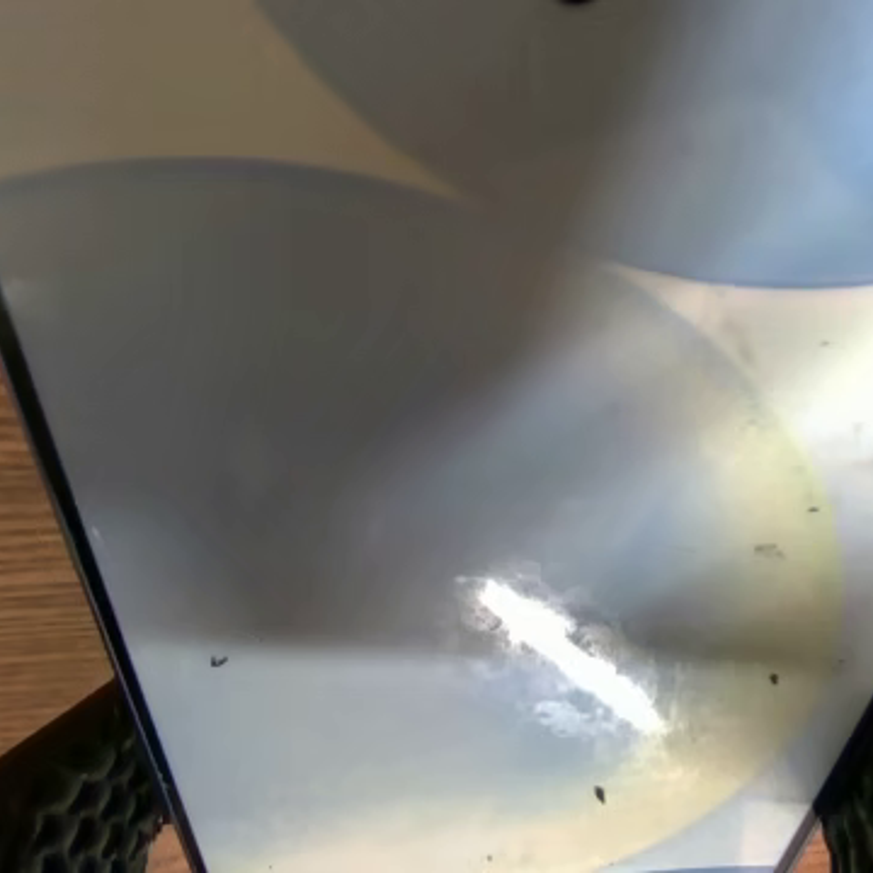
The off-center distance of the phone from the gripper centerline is 0.6cm right.
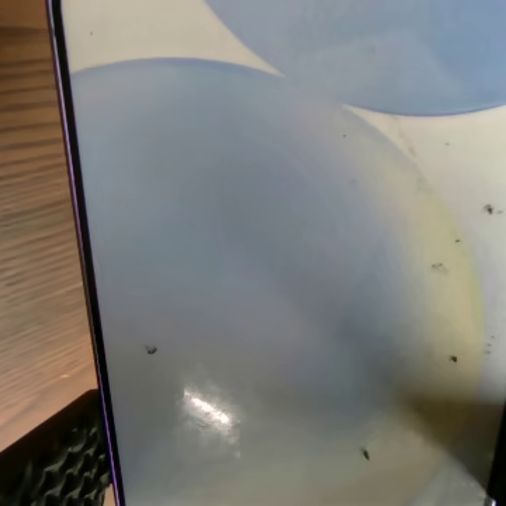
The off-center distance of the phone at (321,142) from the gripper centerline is 0.6cm right.
